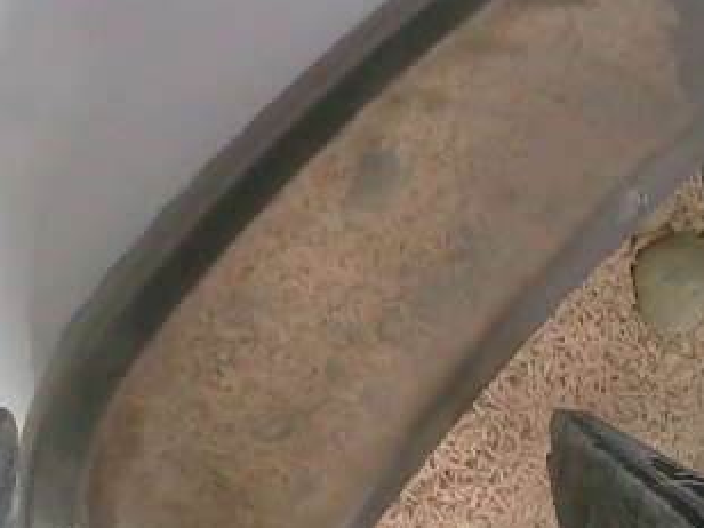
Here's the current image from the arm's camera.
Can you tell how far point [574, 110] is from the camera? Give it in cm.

16.8 cm

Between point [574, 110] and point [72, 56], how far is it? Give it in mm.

117 mm

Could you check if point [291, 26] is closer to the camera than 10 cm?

No

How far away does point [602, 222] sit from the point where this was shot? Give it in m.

0.154 m

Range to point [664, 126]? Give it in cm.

16.1 cm

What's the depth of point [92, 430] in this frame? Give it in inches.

6.5 in

